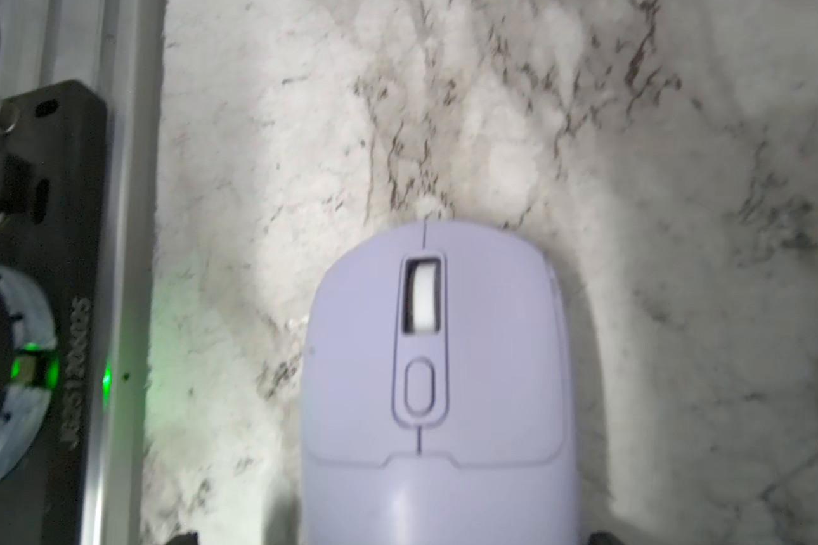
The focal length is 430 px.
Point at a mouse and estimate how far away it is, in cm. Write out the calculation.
Location: (432, 447)
Endpoints: (301, 482), (576, 460)
Size in the image = √((576 − 301)² + (482 − 460)²) = 276 px
Physical size ≈ 5.6 cm
Depth = focal length × physical size ÷ size in the image = 430 × 5.6 ÷ 276 = 8.7 cm
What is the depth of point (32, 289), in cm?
12.8
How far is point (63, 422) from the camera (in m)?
0.125
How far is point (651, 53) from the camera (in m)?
0.118
